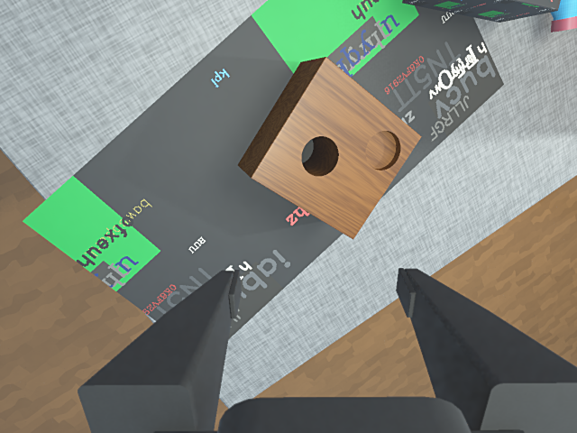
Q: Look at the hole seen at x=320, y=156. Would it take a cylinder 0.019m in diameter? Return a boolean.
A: true
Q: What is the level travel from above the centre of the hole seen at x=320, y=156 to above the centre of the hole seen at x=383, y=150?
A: 0.070m
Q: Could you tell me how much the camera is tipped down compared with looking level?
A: 65°
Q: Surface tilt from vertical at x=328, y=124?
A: 90°
